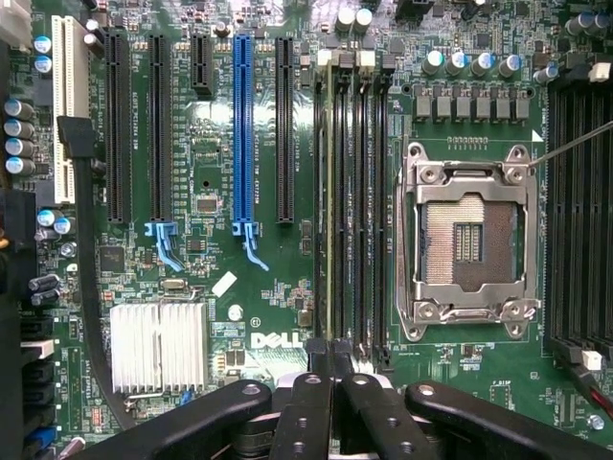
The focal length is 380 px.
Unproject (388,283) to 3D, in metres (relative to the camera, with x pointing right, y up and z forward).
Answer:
(0.043, -0.025, 0.195)

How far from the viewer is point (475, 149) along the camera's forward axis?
0.647 ft

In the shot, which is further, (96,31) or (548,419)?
(548,419)

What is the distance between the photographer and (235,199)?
0.18m

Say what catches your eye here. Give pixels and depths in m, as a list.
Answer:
- open processor socket (469, 240): 0.196 m
- thin stick (329, 192): 0.191 m
- finned silver heatsink (158, 346): 0.183 m

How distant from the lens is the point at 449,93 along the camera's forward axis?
0.20 metres

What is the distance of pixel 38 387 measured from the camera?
0.18m

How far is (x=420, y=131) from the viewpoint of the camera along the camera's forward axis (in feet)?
0.64

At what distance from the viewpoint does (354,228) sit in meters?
0.19

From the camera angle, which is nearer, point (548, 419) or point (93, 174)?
point (93, 174)

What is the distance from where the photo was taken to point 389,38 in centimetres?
19.3

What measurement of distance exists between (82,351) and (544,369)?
0.24 m

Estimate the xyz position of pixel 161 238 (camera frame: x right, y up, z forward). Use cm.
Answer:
(-6.8, -0.2, 17.7)

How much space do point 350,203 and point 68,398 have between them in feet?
0.57

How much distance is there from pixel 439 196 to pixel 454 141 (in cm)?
3.2

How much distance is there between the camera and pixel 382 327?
19.3 centimetres

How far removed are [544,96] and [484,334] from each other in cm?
13.1
